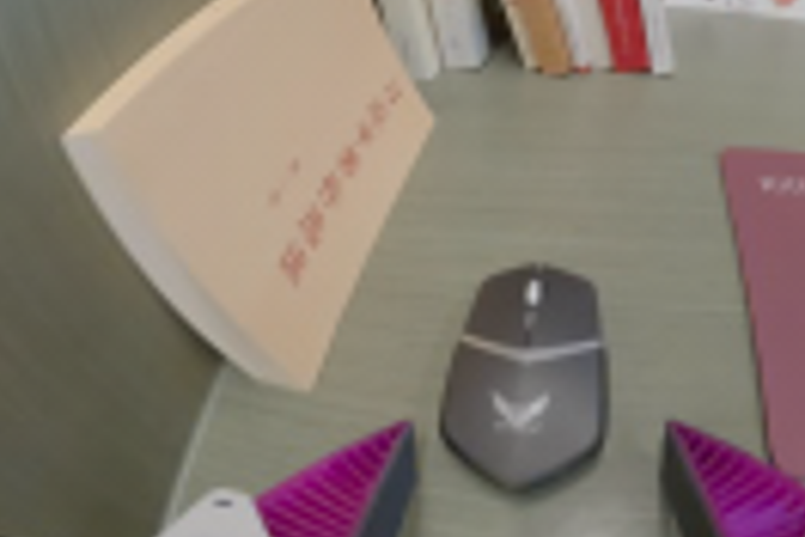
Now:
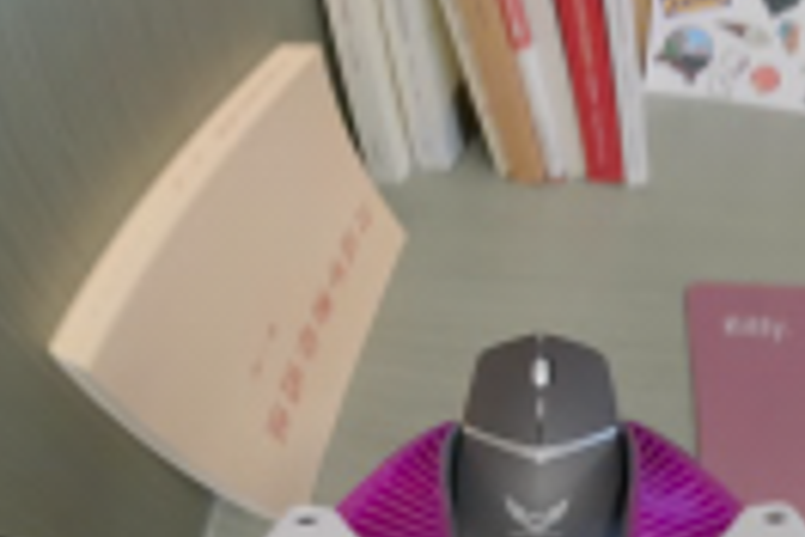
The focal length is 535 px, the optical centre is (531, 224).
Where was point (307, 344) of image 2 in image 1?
[331, 191]
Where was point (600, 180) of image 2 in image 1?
[626, 69]
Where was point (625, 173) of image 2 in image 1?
[650, 60]
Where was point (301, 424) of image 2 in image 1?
[321, 272]
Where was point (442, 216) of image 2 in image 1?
[471, 105]
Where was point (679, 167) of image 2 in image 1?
[705, 62]
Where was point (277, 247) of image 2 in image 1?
[306, 89]
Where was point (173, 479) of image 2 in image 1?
[175, 329]
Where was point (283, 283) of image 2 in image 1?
[310, 125]
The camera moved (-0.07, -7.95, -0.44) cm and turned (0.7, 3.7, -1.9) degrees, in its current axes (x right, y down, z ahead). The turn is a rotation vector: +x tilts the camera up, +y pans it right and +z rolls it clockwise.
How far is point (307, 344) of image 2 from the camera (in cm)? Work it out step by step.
Match in image 1: (331, 191)
Lens distortion: too large to triangulate
Estimated depth ≈ 25.8 cm
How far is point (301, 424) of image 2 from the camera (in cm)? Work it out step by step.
Match in image 1: (321, 272)
Lens distortion: too large to triangulate
Estimated depth ≈ 24.1 cm
